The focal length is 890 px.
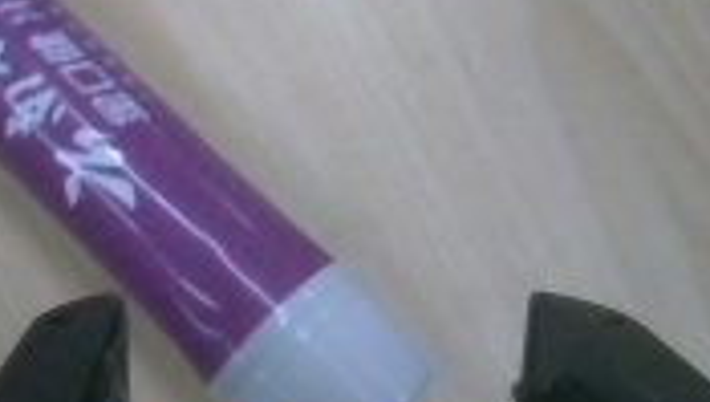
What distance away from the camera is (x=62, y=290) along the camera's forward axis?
159mm

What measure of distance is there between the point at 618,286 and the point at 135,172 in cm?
9.0

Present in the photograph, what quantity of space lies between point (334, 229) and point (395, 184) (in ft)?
0.046

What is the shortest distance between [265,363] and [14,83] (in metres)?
0.059

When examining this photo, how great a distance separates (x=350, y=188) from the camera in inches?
6.58

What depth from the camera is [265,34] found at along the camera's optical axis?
0.567 ft

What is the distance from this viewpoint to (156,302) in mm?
129

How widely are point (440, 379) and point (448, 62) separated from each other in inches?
2.35

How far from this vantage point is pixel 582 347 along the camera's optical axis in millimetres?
85

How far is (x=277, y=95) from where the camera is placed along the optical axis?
0.170 metres

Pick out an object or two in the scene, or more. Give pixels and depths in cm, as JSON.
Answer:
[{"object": "tube", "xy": [58, 119], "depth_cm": 13.3}]

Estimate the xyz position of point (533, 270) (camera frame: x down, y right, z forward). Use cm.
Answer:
(1.3, 3.2, 16.6)

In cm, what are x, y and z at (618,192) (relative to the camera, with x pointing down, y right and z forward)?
(-0.1, 4.8, 17.1)

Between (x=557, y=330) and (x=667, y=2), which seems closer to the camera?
(x=557, y=330)

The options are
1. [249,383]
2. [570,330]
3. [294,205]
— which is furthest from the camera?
[294,205]

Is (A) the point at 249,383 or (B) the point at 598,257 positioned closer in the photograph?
(A) the point at 249,383

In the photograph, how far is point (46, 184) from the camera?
0.132 metres

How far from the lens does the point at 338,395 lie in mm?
126
